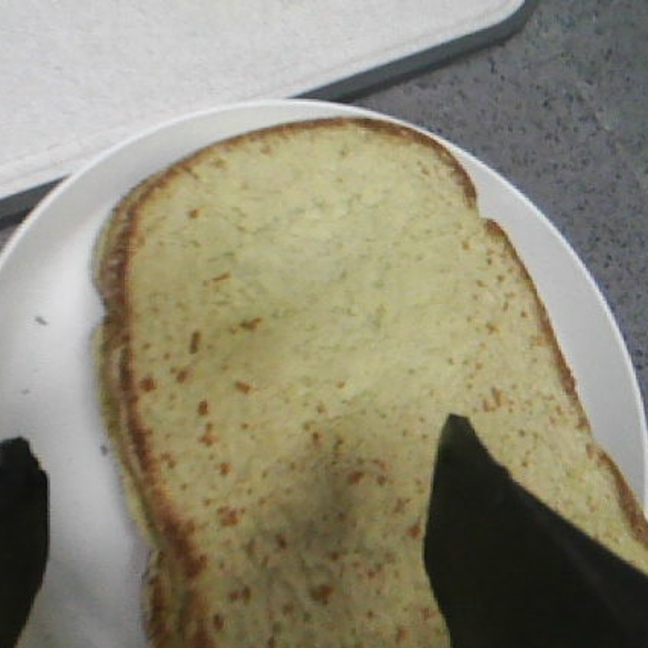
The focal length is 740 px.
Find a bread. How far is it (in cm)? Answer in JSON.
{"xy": [312, 295], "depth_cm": 17.0}
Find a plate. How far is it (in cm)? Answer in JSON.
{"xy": [22, 373], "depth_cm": 18.8}
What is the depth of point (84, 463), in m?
0.187
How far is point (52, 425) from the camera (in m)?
0.188
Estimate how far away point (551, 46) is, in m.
0.268
